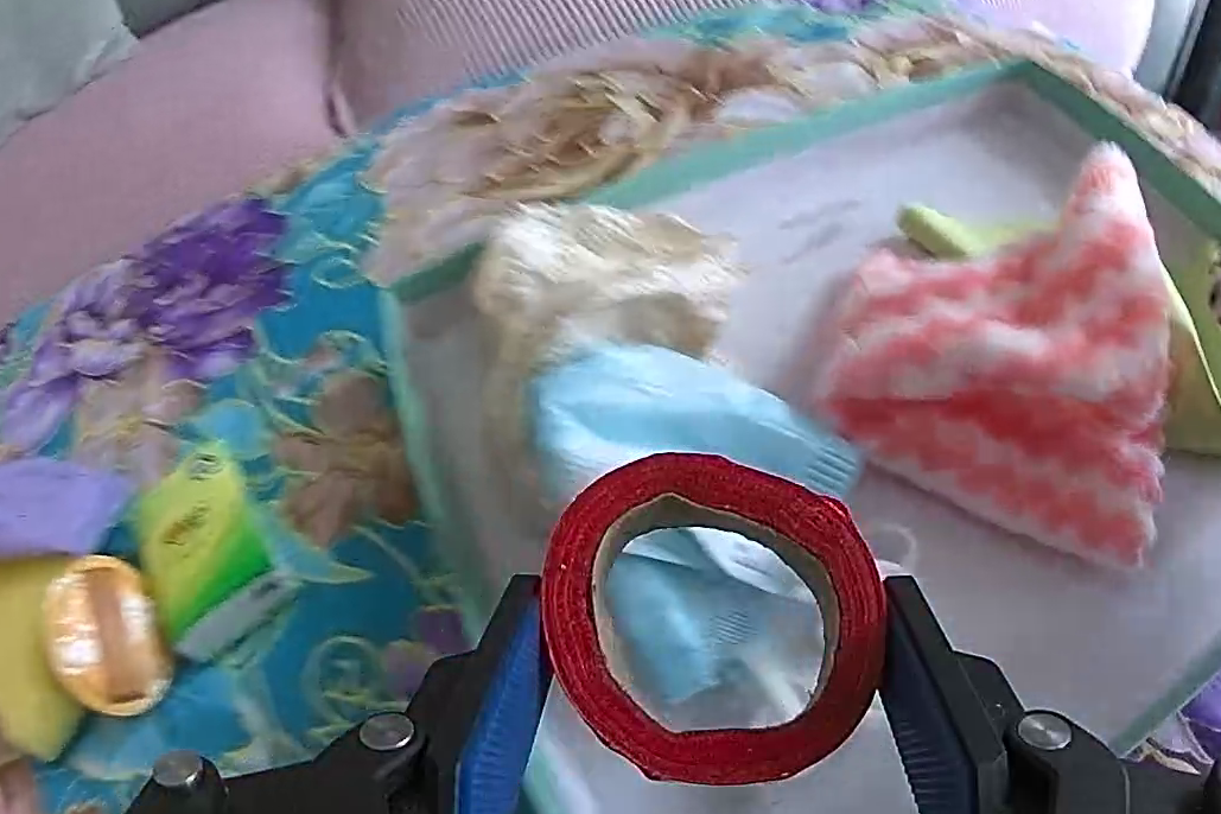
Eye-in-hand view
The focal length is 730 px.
<question>Suppose the picture is rotated 270 degrees clockwise. Is the green cloth located at <1214, 412> then in the bottom or top half?</question>
<answer>top</answer>
<question>Which way should the green cloth located at <1214, 412> slide to get farther from the centre of the photo, left or right?</question>
<answer>right</answer>
<question>Which of the image's two halves, left or right, should you print if you want the pink-and-white zigzag cloth located at <1009, 380> out of the print?</question>
<answer>left</answer>
